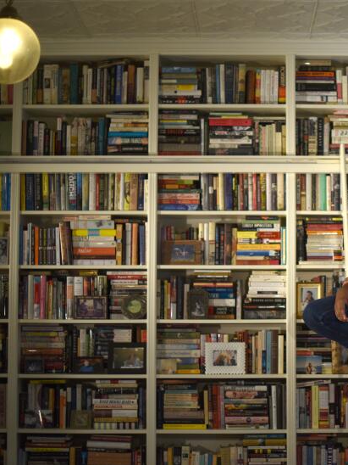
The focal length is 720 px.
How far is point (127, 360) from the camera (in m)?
4.285
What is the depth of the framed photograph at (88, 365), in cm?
430.1
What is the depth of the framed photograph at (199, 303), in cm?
432.8
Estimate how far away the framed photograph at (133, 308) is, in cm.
431.2
